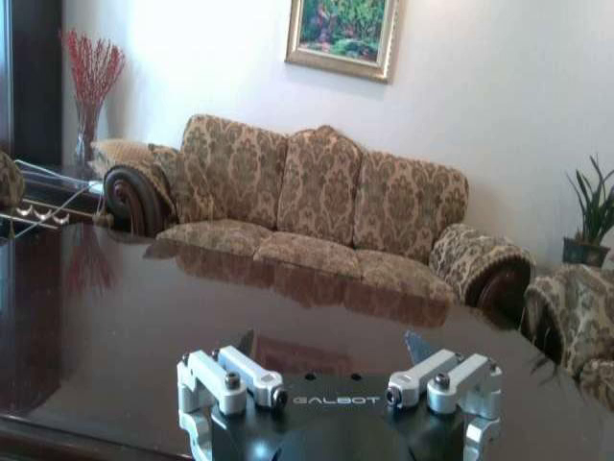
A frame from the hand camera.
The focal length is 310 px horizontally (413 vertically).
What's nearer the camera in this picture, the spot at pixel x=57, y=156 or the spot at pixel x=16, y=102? The spot at pixel x=16, y=102 is the nearer one.
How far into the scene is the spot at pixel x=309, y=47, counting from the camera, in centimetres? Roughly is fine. Roughly 244cm from the viewpoint.
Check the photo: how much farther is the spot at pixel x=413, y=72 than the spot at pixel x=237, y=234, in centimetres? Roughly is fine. The spot at pixel x=413, y=72 is farther by 63cm.
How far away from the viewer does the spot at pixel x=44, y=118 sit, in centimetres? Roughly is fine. It's roughly 246cm from the lens.
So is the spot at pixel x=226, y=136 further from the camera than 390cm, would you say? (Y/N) N
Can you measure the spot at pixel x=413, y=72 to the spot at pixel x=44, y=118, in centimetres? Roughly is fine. Straight line: 291cm.
